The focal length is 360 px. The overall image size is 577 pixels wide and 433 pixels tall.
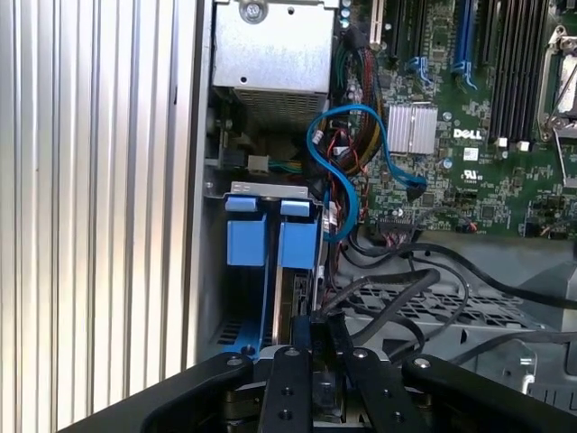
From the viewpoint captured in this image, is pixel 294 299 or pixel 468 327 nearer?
pixel 294 299

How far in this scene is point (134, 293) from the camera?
0.37 m

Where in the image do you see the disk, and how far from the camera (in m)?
(286, 298), 0.216 m

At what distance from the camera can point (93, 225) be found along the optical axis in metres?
0.36

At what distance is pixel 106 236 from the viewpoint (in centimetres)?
36.2

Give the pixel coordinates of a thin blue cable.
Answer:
(346, 108)

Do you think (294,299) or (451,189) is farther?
(451,189)

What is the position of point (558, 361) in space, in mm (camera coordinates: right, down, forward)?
(205, 106, 267)

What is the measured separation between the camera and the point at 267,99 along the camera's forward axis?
21.2cm

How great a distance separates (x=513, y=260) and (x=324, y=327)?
0.30 metres

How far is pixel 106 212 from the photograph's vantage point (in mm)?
359

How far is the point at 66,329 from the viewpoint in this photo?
0.37m

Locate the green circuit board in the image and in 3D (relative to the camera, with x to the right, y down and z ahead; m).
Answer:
(469, 136), at (0.169, -0.079, 0.331)

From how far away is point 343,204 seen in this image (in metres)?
0.28

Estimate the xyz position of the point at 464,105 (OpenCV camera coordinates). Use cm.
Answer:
(16.4, -10.7, 32.8)

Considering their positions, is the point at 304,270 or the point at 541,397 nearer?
the point at 304,270

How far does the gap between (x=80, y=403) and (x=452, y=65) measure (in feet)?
1.65

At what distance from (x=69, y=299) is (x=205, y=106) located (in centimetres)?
29.2

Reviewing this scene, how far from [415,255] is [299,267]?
190 mm

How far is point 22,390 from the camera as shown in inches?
14.71
